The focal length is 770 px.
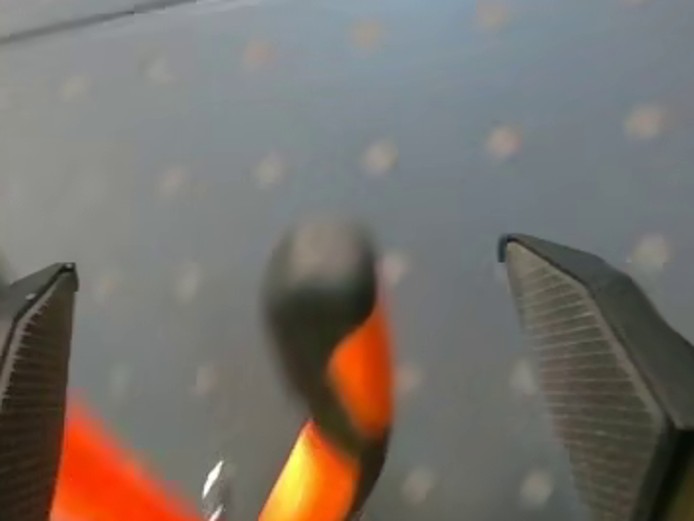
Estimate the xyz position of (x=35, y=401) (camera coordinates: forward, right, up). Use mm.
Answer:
(98, -41, -19)

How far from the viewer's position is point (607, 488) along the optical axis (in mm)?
99

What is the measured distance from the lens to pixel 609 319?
10.1 centimetres

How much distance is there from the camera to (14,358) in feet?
0.31

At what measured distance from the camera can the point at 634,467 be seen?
3.63 inches

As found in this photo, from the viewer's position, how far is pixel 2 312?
0.10m

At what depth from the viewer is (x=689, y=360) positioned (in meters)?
0.09

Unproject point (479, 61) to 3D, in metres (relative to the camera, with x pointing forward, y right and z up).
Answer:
(0.140, 0.023, 0.036)

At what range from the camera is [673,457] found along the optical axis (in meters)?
0.09

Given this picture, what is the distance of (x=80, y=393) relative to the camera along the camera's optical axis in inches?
6.96

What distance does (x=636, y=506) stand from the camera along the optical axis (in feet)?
0.30

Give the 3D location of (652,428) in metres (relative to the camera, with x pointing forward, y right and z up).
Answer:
(0.088, 0.033, -0.018)
